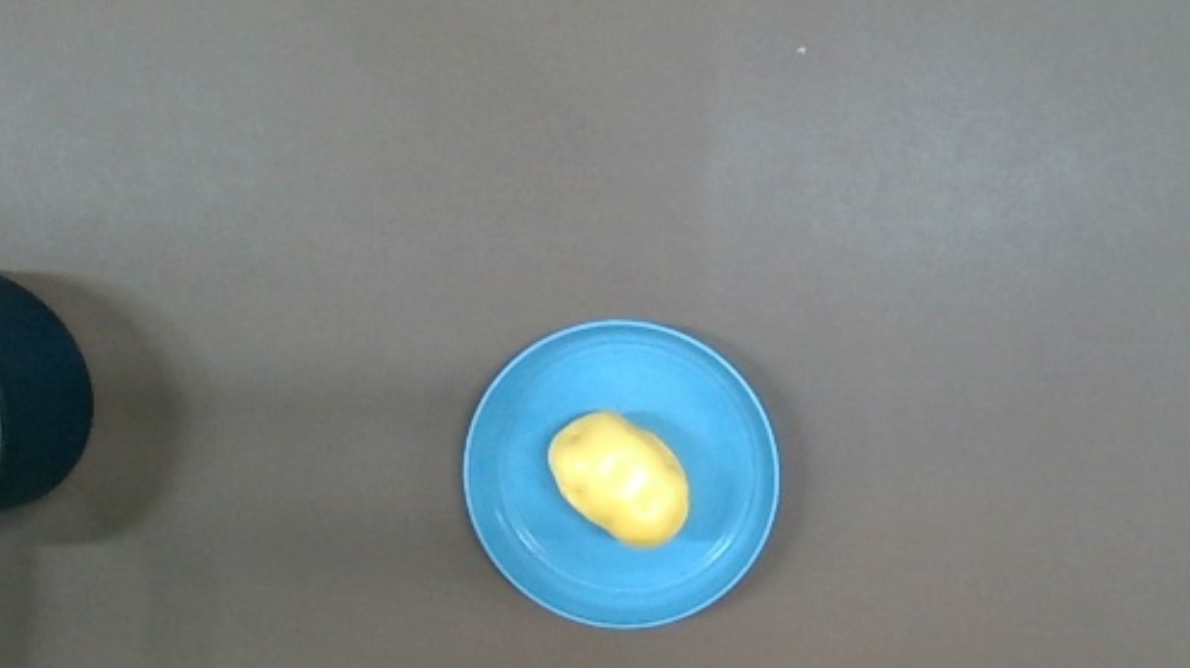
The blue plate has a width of 20 cm.
